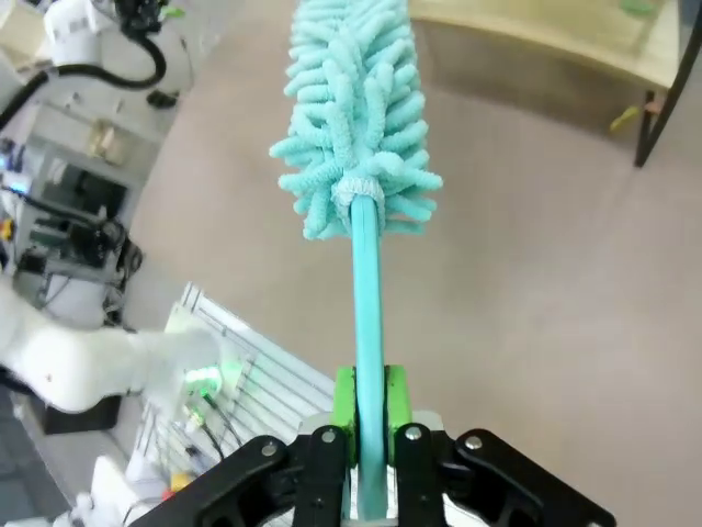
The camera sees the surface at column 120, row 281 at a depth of 2.012 m.
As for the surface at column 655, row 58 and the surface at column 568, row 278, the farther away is the surface at column 568, row 278.
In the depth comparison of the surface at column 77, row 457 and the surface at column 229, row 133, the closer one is the surface at column 229, row 133.
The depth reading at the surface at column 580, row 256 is 0.398 m.
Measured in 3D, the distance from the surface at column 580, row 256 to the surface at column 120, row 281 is 2.254 m.
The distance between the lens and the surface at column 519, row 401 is 0.405 m.
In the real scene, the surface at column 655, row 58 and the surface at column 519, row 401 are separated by 0.386 m, point to point.
